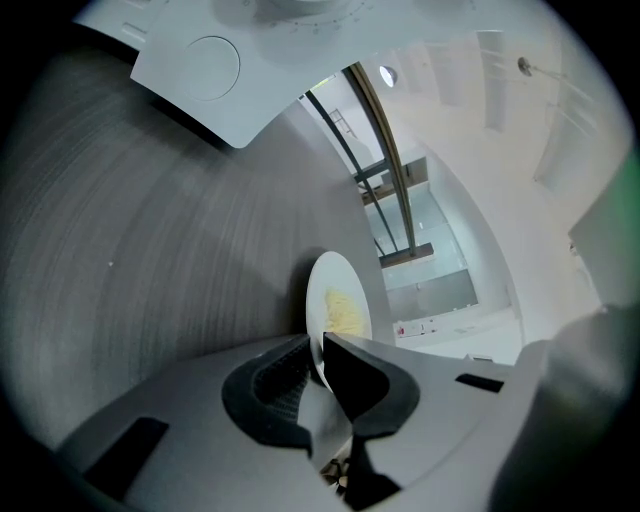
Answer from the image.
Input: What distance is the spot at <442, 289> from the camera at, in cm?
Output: It's 312.5 cm away.
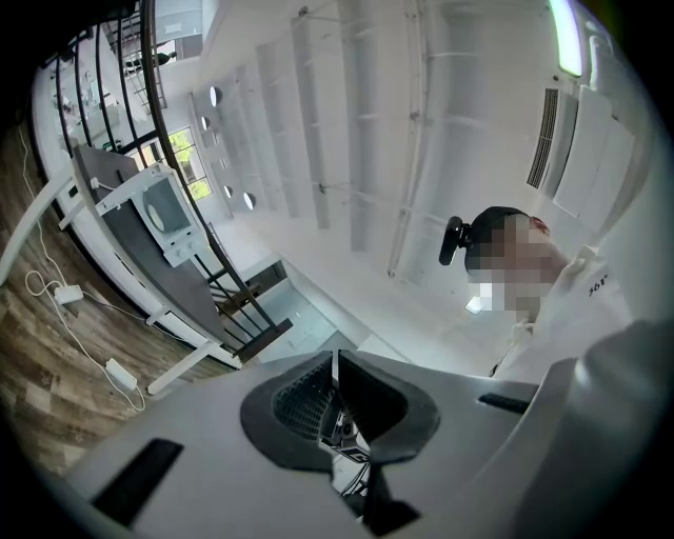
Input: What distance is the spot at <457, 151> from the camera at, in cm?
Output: It's 147.6 cm away.
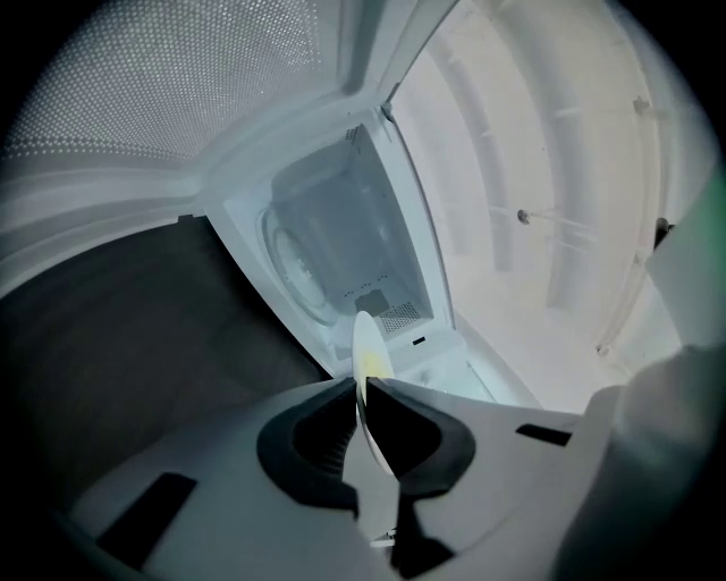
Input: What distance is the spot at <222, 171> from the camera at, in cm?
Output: It's 11.8 cm away.
